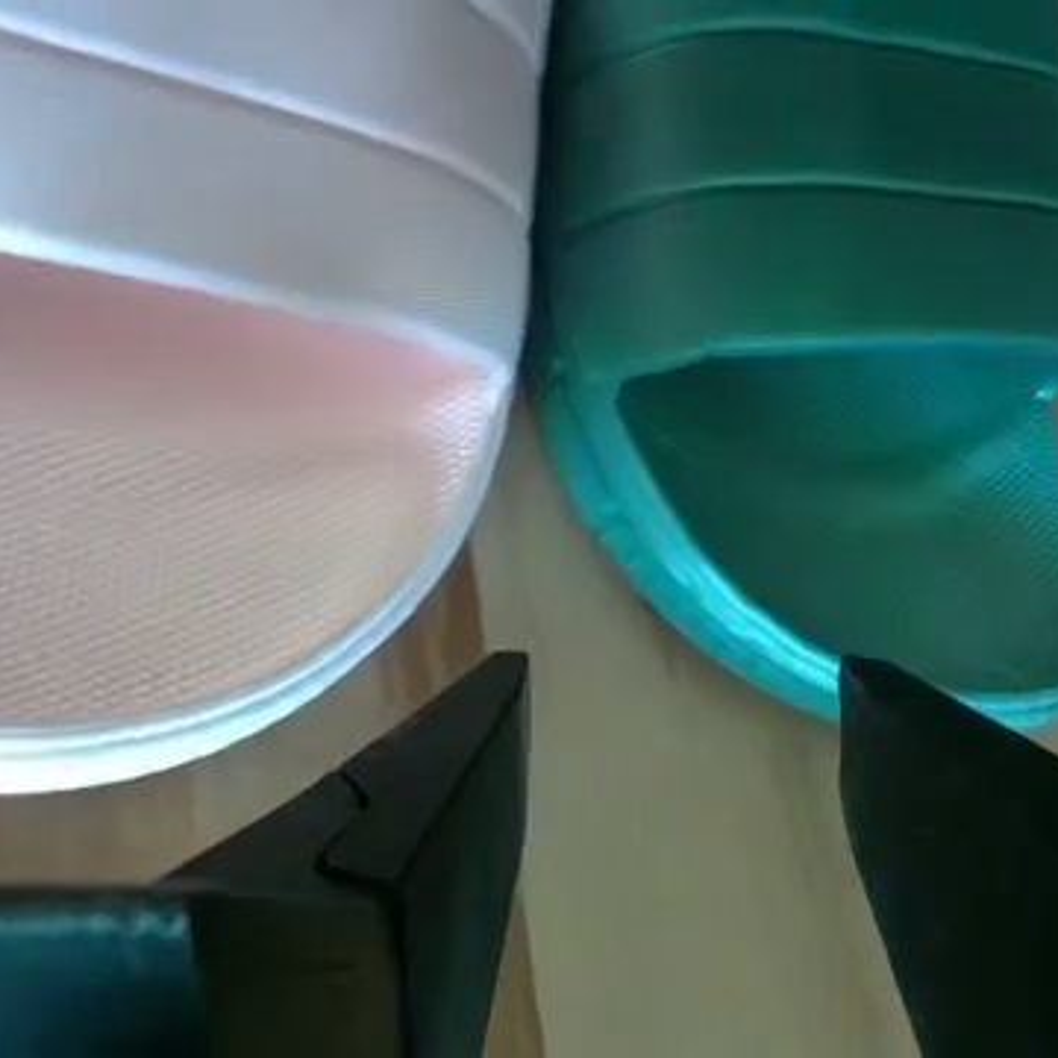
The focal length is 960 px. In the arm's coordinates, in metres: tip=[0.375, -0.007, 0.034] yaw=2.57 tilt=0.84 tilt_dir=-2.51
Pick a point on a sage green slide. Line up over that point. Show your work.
Sage green slide: pixel (824, 295)
Spot straight below the gripper: (561, 777)
Error right in the image ~ 0.026 m
Error up in the image ~ 0.068 m
Image right, in the arm's axes = (cos(yaw), sin(yaw)) = (cos(2.57), sin(2.57)) = (-0.841, 0.541)
Image up, in the arm's axes = (-sin(yaw), cos(yaw)) = (-0.541, -0.841)
Move = error right * image right + error up * image up = 0.026 * (-0.841, 0.541) + 0.068 * (-0.541, -0.841) = (-0.059, -0.043) m
New position = tip + move = (0.375, -0.007) + (-0.059, -0.043) = (0.316, -0.050) m
Length of the move = sqrt((-0.059)**2 + (-0.043)**2) = 0.073 m
Lined up before the move (within 0.02 m)? 0.073 >= 0.02, so no
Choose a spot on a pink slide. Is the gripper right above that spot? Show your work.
Pink slide: pixel (98, 324)
Spot straight below the gripper: (561, 777)
Error right in the image ~ -0.075 m
Error up in the image ~ 0.050 m
Image right, in the arm's axes = (cos(yaw), sin(yaw)) = (cos(2.57), sin(2.57)) = (-0.841, 0.541)
Image up, in the arm's axes = (-sin(yaw), cos(yaw)) = (-0.541, -0.841)
Move = error right * image right + error up * image up = -0.075 * (-0.841, 0.541) + 0.050 * (-0.541, -0.841) = (0.036, -0.083) m
New position = tip + move = (0.375, -0.007) + (0.036, -0.083) = (0.411, -0.090) m
Length of the move = sqrt(0.036**2 + (-0.083)**2) = 0.090 m
Lined up (within 0.02 m)? 0.090 >= 0.02, so no
